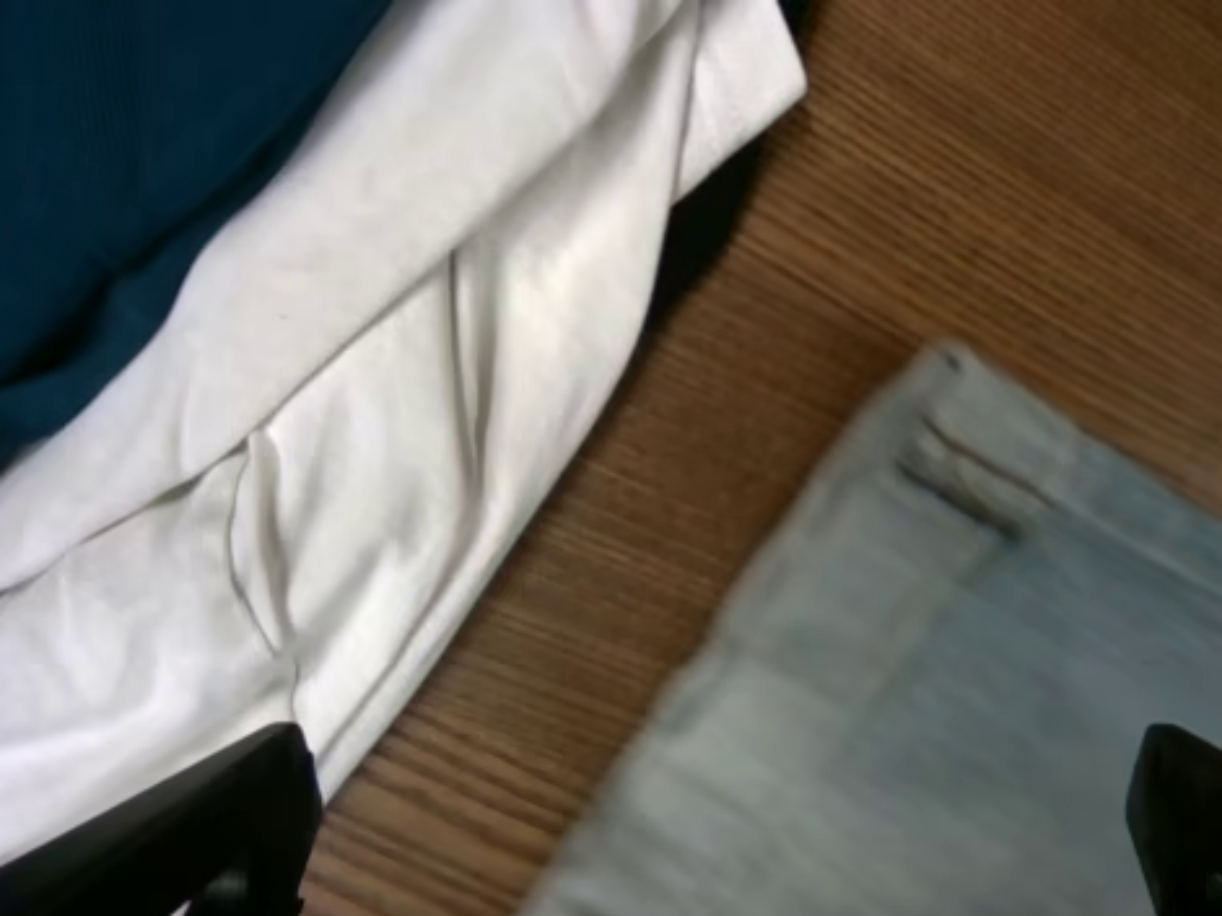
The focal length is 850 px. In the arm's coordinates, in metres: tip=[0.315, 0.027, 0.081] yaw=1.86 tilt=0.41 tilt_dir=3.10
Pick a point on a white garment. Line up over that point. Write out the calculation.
White garment: at (214, 572)
Going straight down, the gripper lands at: (667, 593)
Error right in the image ~ -0.082 m
Error up in the image ~ 0.012 m
Image right, in the arm's axes = (cos(yaw), sin(yaw)) = (cos(1.86), sin(1.86)) = (-0.285, 0.958)
Image up, in the arm's axes = (-sin(yaw), cos(yaw)) = (-0.958, -0.285)
Move = error right * image right + error up * image up = -0.082 * (-0.285, 0.958) + 0.012 * (-0.958, -0.285) = (0.012, -0.082) m
New position = tip + move = (0.315, 0.027) + (0.012, -0.082) = (0.327, -0.055) m
Length of the move = sqrt(0.012**2 + (-0.082)**2) = 0.083 m
Lined up already (within 0.02 m)? 0.083 >= 0.02, so no
